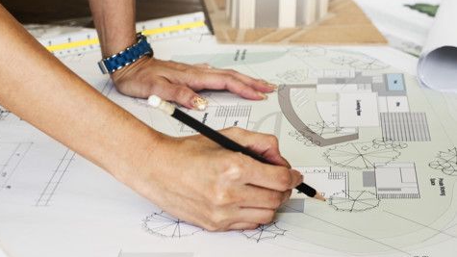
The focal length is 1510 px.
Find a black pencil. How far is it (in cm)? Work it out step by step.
Location: (221, 140)
Endpoints: (150, 97), (323, 199)
Size in the image = √((323 − 150)² + (199 − 97)²) = 201 px
Actual size ≈ 16.8 cm
Depth = focal length × actual size ÷ size in the image = 1510 × 16.8 ÷ 201 = 126.2 cm
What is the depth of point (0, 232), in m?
1.287
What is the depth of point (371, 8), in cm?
179.1
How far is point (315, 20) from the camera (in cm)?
173.2
